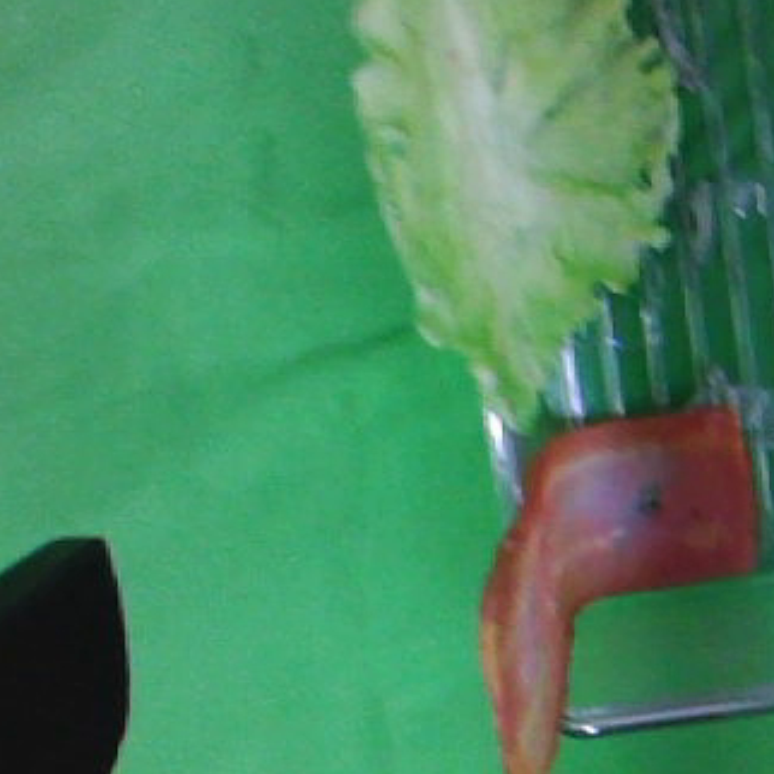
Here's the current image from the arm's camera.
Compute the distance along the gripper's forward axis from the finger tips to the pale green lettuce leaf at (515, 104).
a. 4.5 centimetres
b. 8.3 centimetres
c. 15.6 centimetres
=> c.
